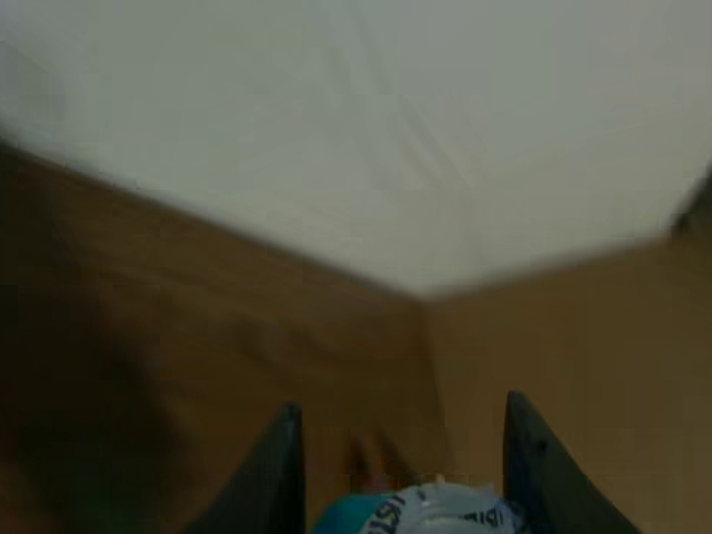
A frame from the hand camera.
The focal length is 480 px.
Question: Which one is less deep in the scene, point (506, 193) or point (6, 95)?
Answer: Point (6, 95)

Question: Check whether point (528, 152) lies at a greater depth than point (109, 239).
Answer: Yes

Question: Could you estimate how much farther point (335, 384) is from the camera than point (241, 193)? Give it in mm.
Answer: Roughly 133 millimeters

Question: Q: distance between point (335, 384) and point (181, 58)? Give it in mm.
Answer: Roughly 326 millimeters

